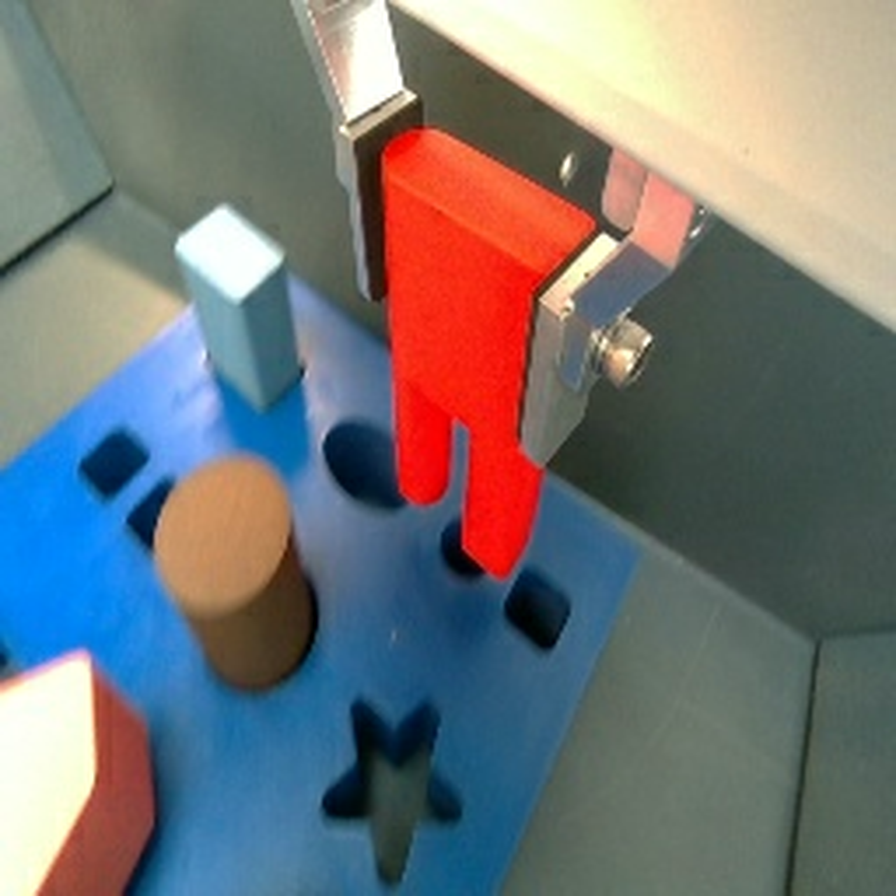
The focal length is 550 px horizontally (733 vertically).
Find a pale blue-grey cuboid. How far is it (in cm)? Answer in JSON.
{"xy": [239, 299], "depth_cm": 21.0}
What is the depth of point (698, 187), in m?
0.068
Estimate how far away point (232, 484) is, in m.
0.171
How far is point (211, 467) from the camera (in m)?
0.174
